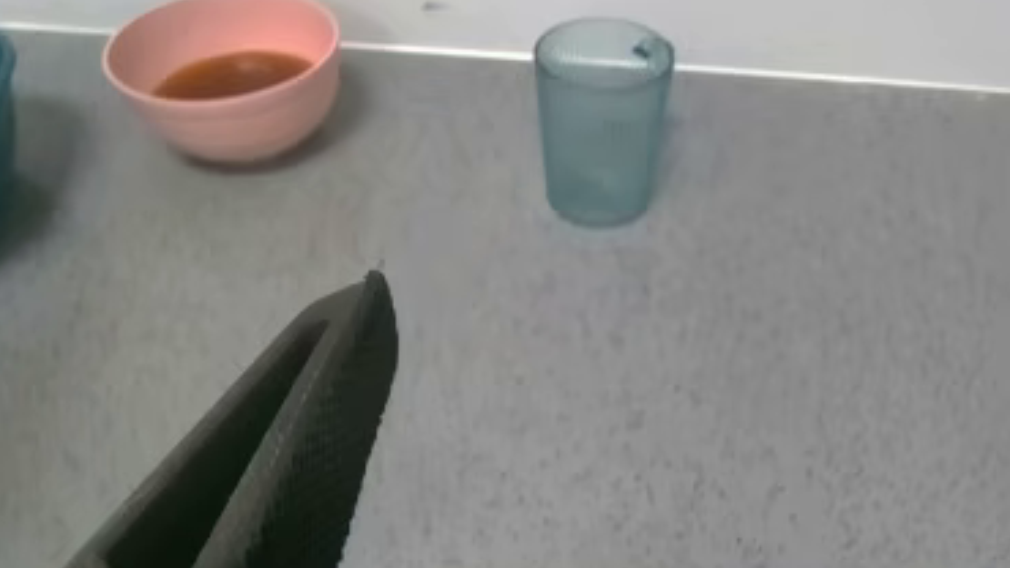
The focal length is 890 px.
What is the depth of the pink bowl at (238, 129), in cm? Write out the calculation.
Actual size ≈ 14.0 cm
Edges: (107, 76), (337, 76)
Size in the image = 337 - 107 = 230 px
Distance from the camera = focal length · actual size / size in the image = 890 · 14.0 / 230 = 54.2 cm
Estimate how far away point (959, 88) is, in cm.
73.4
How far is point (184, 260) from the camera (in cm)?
54.8
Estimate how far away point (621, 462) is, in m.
0.464
